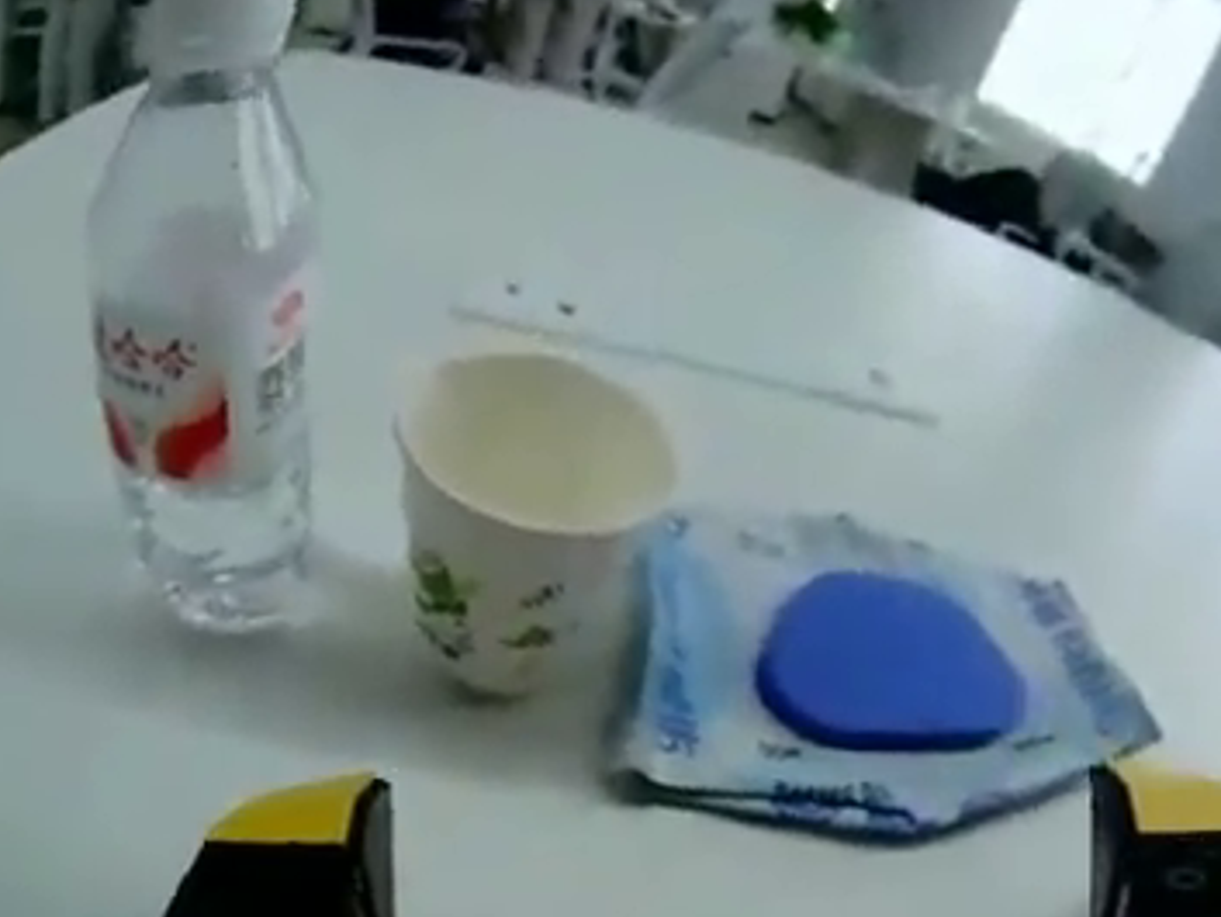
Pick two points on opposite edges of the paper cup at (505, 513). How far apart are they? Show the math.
Physical size ≈ 9.0 cm
Endpoints: (434, 651), (582, 365)
Apparent size = √((582 − 434)² + (651 − 365)²) = 322 px
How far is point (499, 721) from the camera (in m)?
0.200
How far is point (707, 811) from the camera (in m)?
0.200
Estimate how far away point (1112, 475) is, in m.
0.490
